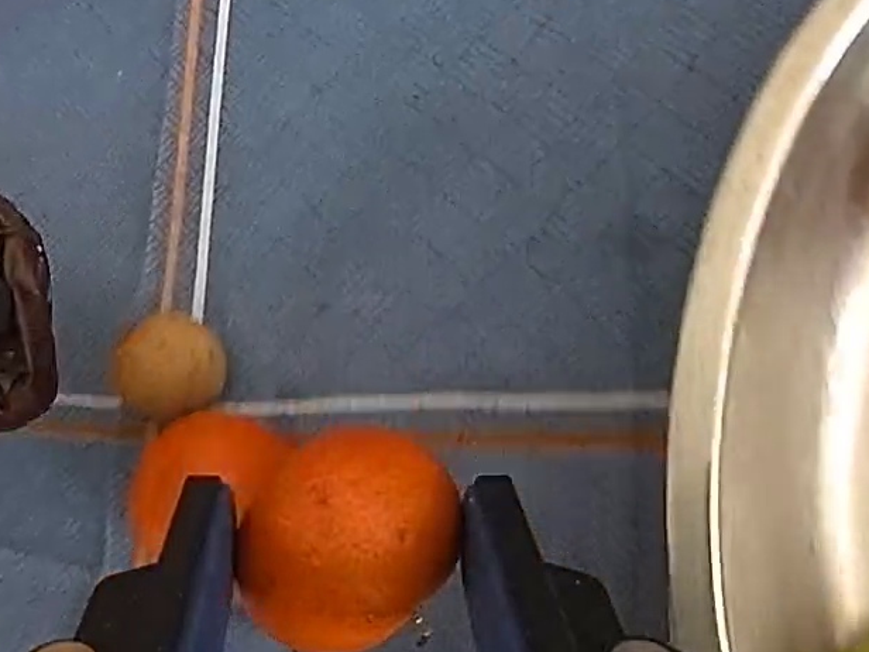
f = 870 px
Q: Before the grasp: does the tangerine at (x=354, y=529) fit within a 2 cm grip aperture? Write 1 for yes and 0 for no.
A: 0
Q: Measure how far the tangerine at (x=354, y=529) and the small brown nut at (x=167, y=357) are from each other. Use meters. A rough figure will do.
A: 0.08 m
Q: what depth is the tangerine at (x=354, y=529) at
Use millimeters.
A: 109 mm
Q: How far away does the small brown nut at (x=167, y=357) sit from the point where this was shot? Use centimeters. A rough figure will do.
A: 18 cm
